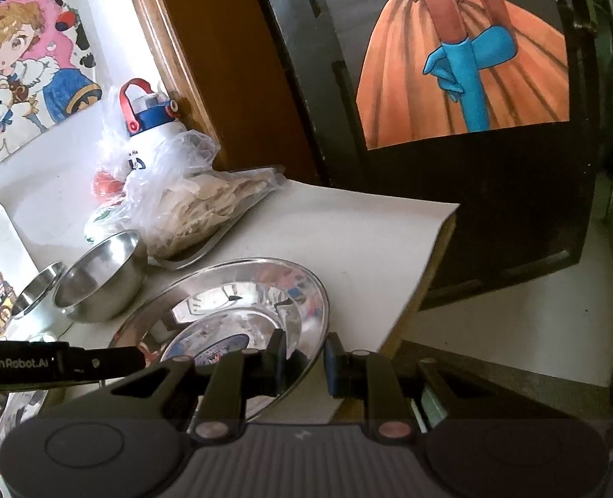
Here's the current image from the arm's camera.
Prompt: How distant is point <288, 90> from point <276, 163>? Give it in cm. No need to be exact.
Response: 16 cm

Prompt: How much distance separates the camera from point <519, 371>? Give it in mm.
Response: 663 mm

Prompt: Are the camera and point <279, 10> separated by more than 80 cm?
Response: no

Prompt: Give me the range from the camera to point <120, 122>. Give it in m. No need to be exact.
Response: 0.41 m

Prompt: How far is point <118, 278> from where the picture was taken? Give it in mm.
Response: 249 mm

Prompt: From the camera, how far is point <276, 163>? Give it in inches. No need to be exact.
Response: 24 in

